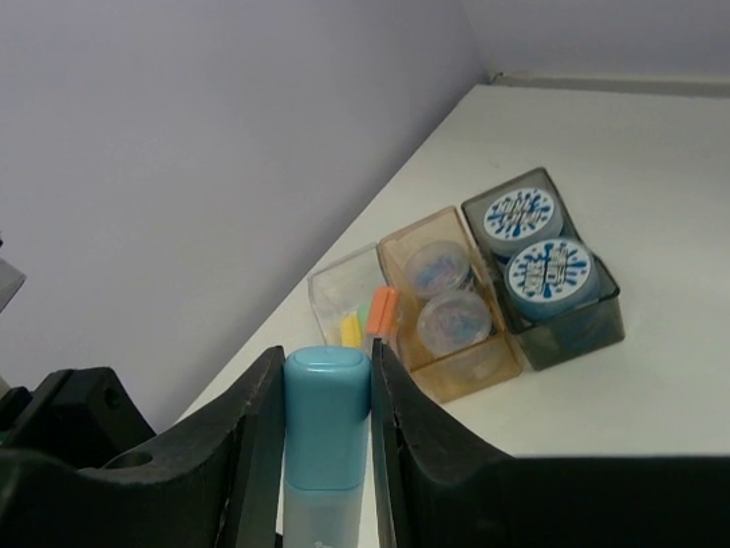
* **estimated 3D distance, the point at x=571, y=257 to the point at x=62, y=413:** 343mm
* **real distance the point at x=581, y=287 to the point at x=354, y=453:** 279mm
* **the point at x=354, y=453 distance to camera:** 142mm
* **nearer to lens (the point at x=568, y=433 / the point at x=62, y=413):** the point at x=62, y=413
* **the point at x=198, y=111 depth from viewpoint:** 536mm
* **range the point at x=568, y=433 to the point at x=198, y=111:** 450mm
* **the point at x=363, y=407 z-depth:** 137mm
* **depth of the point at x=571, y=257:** 391mm
